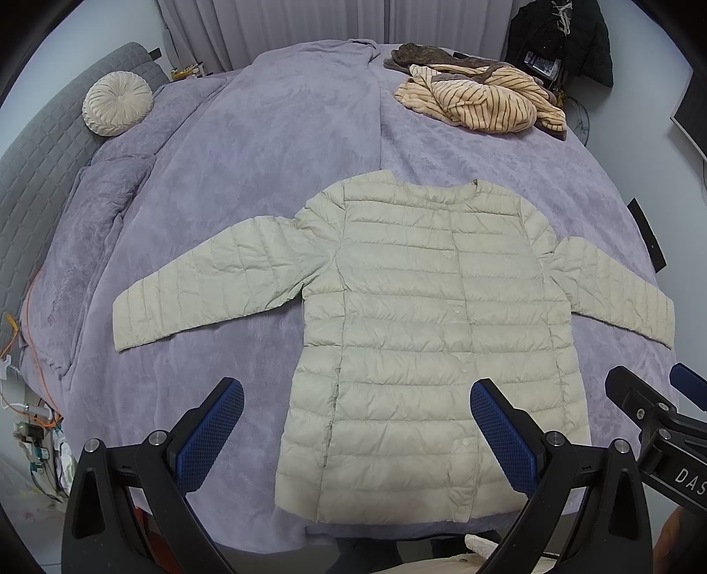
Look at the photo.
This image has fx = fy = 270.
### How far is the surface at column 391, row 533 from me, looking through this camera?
Estimated at 24.7 cm.

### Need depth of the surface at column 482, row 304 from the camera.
It's about 35.6 cm away.

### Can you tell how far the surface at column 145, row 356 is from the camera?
It's about 34.9 cm away.

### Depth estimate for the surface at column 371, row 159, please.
Approximately 49.5 cm.

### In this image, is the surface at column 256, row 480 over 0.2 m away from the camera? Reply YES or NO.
YES

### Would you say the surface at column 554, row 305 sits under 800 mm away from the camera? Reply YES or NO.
YES

